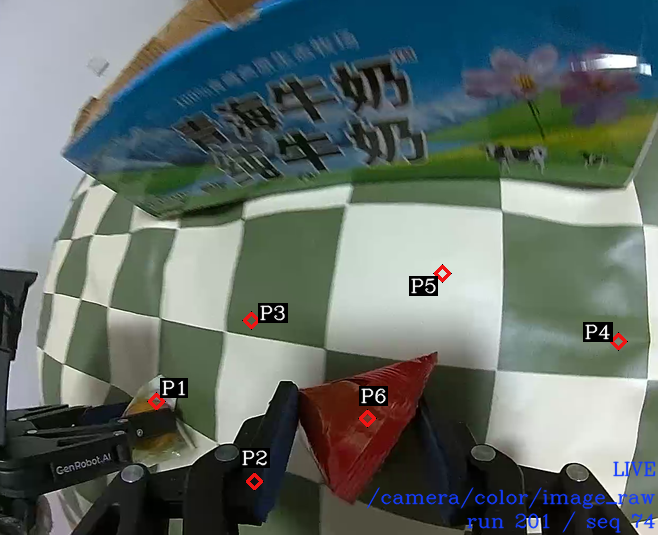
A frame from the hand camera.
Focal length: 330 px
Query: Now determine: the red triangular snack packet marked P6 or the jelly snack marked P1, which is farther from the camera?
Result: the jelly snack
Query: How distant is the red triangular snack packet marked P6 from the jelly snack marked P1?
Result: approx. 142 millimetres
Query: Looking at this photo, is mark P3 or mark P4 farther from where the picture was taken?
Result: mark P3
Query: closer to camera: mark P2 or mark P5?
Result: mark P2
